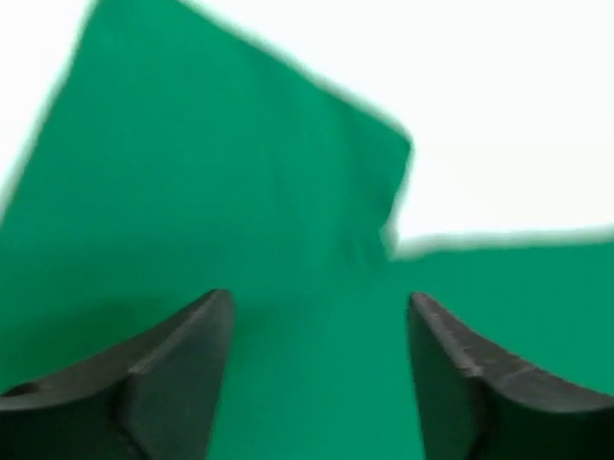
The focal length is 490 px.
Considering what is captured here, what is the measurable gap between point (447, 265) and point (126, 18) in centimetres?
21.1

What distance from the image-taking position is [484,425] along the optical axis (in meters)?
0.067

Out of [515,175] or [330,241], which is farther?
[515,175]

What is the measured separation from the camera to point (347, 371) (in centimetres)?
26.9

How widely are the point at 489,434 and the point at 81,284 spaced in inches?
7.28

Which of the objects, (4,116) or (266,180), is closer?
(4,116)

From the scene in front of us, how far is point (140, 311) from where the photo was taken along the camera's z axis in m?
0.218

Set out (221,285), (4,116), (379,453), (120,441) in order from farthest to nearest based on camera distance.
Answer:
(379,453)
(221,285)
(4,116)
(120,441)

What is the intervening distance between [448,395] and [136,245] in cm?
16.2

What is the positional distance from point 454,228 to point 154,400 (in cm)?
23.8

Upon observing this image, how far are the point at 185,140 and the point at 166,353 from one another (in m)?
0.141

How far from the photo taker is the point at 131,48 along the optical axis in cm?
20.7

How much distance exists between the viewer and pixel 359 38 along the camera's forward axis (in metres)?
0.253

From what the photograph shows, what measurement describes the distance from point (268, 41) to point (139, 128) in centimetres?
7.2

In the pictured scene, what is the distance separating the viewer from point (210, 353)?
0.417ft

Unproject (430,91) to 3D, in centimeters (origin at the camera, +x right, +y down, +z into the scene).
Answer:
(7.0, -7.8, 27.6)

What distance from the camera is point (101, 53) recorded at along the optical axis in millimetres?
203

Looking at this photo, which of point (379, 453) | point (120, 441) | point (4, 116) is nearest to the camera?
point (120, 441)

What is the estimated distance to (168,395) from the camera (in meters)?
0.096

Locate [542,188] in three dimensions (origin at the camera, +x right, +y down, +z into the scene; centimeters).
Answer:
(16.0, -2.8, 32.5)

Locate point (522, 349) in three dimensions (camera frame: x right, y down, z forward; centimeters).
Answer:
(15.1, 8.4, 33.2)

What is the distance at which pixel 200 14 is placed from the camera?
21.8cm

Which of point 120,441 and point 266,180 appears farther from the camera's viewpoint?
point 266,180
